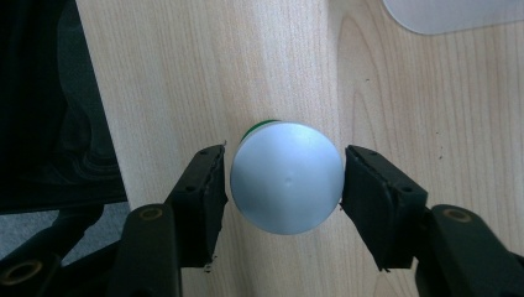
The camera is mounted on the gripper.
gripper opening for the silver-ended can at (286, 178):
37 millimeters.
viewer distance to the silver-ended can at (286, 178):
85 millimeters.
